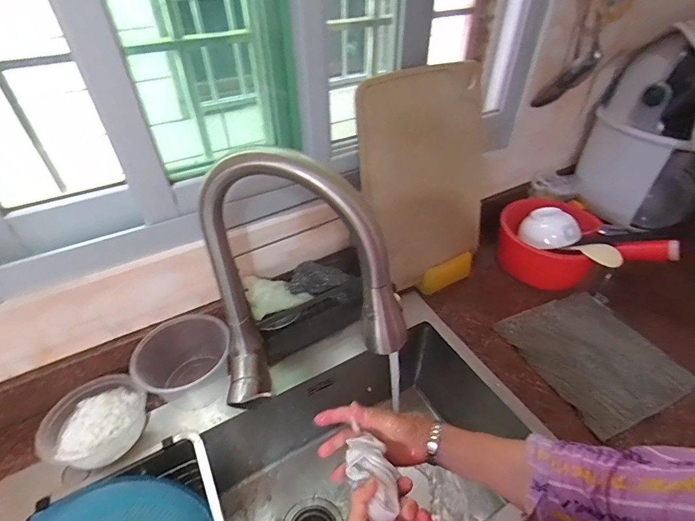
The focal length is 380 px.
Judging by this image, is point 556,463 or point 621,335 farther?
point 621,335

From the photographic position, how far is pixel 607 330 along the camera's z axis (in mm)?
691

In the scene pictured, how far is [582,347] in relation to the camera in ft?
2.202

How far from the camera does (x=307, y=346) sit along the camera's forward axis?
69.5cm

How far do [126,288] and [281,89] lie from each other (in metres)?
0.376

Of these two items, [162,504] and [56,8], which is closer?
[56,8]

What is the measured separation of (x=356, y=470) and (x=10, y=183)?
2.057 ft

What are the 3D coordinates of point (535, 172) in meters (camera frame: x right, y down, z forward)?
(0.456, -0.214, 0.916)

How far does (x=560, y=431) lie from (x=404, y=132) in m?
0.534

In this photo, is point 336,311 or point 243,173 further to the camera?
point 336,311

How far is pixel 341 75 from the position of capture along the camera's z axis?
64.95 inches

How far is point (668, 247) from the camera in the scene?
66.3cm

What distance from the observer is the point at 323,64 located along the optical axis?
520 mm

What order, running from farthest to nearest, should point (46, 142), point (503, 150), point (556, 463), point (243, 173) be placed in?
point (503, 150), point (46, 142), point (556, 463), point (243, 173)

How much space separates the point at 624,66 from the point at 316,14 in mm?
673

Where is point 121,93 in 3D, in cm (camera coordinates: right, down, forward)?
(-26.3, -19.4, 44.0)

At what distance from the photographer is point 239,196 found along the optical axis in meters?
0.589

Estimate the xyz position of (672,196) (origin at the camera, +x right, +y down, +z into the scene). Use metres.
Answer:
(0.762, -0.151, 0.888)

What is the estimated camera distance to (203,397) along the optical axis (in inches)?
23.92

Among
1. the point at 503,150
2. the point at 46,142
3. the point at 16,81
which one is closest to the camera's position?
the point at 16,81

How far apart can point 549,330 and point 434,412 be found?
28.4 cm

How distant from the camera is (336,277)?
0.655 m

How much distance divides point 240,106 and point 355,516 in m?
1.414
